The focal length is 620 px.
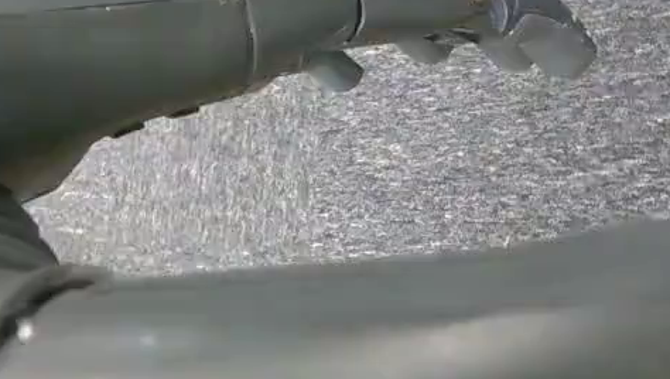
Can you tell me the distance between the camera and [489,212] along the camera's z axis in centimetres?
65.5

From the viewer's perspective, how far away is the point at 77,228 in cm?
113.7

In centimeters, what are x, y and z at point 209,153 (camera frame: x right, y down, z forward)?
(-18.6, -5.6, 95.4)

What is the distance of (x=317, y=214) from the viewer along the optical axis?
80.8 centimetres

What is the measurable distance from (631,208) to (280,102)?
49.9 cm

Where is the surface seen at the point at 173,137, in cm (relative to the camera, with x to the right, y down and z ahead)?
(-25.6, -8.4, 101.2)

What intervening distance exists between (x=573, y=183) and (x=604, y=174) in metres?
0.032

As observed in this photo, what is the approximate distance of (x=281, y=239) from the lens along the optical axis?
0.839 m

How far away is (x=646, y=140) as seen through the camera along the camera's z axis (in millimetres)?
564

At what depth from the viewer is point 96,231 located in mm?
1098

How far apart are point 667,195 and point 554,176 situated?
111 mm

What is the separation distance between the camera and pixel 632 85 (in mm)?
579

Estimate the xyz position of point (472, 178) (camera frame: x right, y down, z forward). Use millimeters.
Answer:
(155, -12, 674)

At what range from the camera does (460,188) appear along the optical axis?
2.240 feet

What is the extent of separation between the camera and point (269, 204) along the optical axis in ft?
2.832

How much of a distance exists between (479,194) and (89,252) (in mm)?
732
